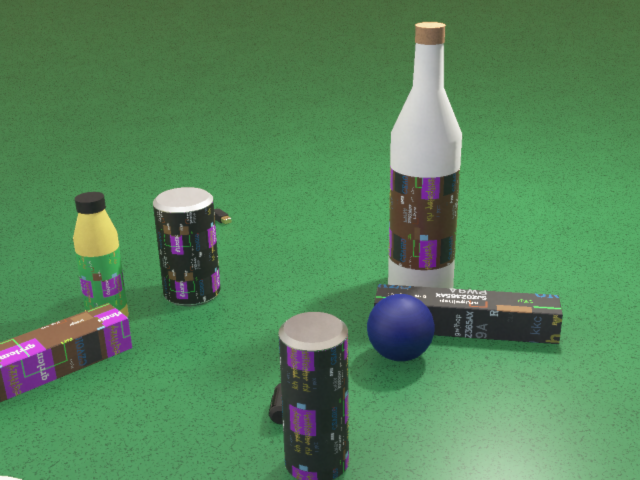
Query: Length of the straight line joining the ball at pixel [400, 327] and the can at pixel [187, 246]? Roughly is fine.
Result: 26 centimetres
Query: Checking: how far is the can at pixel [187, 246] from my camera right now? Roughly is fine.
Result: 88 centimetres
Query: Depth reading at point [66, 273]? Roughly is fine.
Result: 99 centimetres
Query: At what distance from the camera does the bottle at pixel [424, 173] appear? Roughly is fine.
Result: 85 centimetres
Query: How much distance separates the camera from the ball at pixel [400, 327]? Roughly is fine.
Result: 77 centimetres
